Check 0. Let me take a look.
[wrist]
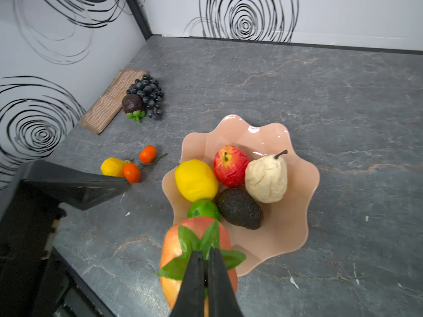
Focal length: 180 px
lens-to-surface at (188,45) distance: 62.4 centimeters.
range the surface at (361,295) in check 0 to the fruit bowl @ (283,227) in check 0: 12.6 centimeters.
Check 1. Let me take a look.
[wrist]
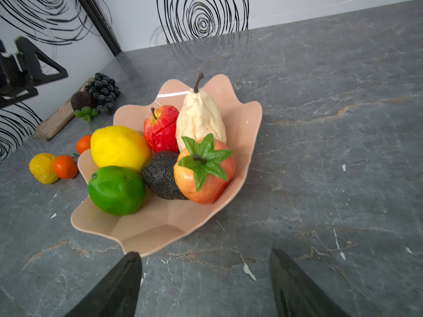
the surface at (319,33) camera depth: 37.6 centimeters.
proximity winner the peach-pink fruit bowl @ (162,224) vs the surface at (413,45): The peach-pink fruit bowl @ (162,224).
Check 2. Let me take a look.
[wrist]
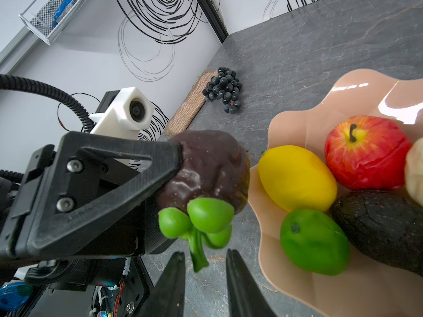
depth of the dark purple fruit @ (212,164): 9.0 centimeters.
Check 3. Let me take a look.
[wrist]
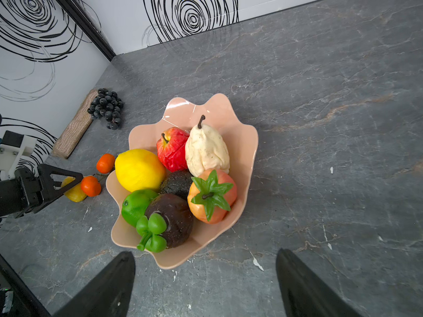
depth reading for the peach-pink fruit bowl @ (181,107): 32.7 centimeters.
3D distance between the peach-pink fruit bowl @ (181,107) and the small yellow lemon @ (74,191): 29.1 centimeters.
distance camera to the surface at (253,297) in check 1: 16.4 centimeters.
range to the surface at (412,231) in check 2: 13.5 centimeters.
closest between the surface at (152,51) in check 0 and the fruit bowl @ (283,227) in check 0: The fruit bowl @ (283,227) in check 0.
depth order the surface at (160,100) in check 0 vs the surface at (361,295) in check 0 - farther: The surface at (160,100) in check 0.
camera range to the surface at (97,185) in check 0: 15.1 centimeters.
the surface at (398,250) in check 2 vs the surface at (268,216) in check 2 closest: The surface at (398,250) in check 2.
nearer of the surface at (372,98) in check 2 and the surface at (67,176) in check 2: The surface at (67,176) in check 2.
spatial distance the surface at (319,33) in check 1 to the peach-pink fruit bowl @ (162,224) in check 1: 45.5 centimeters.
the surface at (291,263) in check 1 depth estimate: 8.2 centimeters.
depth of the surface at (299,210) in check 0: 27.2 centimeters.
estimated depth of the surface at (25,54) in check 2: 41.1 centimeters.
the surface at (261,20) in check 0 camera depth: 53.9 centimeters.
